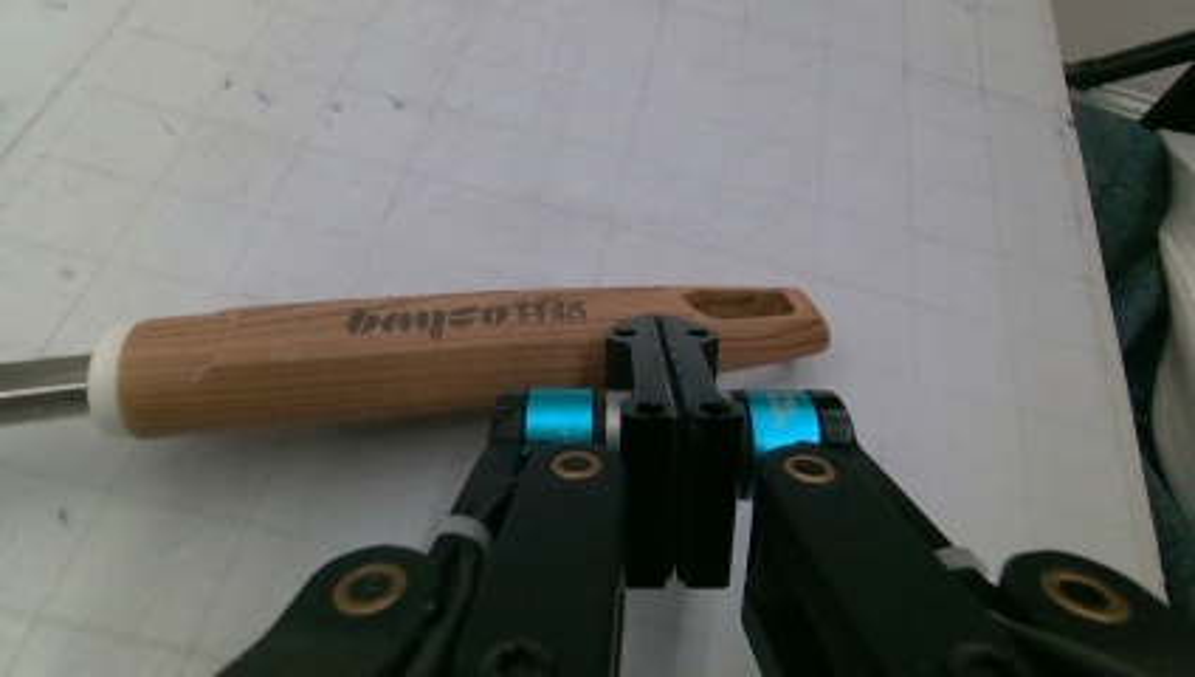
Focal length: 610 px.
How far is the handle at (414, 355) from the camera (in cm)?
9.7
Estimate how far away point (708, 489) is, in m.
0.074
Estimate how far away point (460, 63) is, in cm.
15.3
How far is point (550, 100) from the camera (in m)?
0.152
